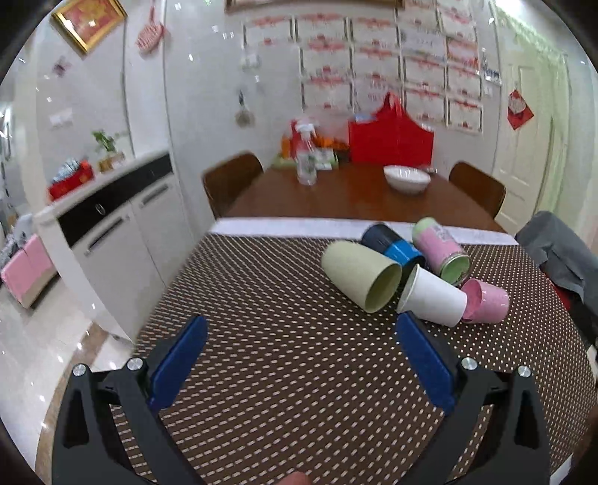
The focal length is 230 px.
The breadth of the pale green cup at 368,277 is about 7.4 centimetres.
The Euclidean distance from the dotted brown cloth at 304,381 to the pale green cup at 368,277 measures 15.2 centimetres.
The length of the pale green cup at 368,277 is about 12.5 centimetres.
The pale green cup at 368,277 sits 28.2 centimetres from the camera.
